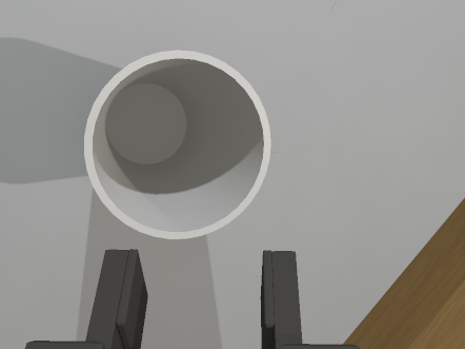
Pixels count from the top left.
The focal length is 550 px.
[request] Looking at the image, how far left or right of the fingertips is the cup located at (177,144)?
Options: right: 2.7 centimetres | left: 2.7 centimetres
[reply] left: 2.7 centimetres
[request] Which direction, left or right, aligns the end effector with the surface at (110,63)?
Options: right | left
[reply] left
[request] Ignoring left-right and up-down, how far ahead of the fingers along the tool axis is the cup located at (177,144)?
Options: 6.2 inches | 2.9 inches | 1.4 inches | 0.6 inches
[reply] 6.2 inches
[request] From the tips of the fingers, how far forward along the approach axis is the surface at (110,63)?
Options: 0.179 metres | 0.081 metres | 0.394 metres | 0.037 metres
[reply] 0.179 metres
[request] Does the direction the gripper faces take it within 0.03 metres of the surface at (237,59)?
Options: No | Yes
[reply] No
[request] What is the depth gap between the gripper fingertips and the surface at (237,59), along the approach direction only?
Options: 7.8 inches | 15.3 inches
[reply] 7.8 inches
